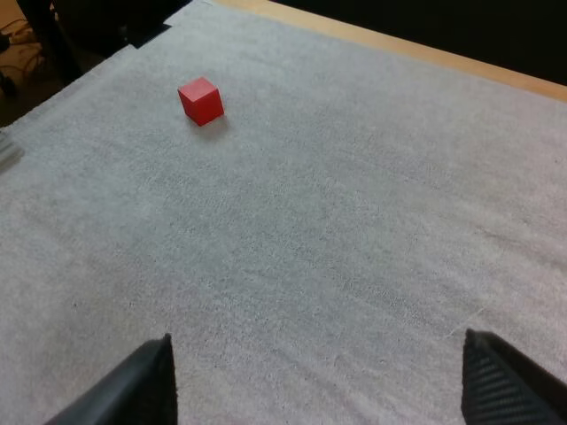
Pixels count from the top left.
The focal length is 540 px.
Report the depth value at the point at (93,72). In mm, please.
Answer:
807 mm from the camera.
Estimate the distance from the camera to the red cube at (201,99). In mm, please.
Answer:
The camera is 674 mm from the red cube at (201,99).
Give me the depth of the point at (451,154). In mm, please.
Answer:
607 mm or so.
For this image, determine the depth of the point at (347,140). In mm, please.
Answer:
Maybe 644 mm.
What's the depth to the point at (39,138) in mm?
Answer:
The depth is 719 mm.
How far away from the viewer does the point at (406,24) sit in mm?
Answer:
I'd estimate 791 mm.
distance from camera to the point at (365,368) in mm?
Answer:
It's roughly 461 mm from the lens.
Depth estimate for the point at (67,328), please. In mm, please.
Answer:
Looks like 522 mm.
